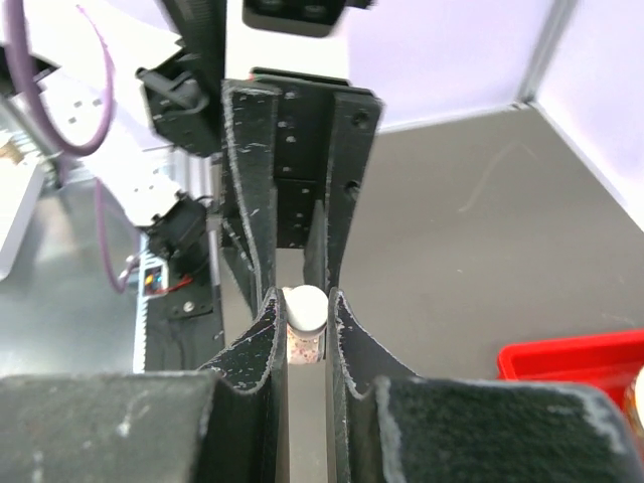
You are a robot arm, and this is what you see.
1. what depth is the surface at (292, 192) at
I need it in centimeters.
21.6 cm
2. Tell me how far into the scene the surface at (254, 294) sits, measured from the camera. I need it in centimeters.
19.3 cm
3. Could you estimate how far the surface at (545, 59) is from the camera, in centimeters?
82.8 cm
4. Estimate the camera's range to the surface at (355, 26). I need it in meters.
0.702 m
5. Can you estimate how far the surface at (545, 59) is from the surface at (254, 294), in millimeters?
914 mm
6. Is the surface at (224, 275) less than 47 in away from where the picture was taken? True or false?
true
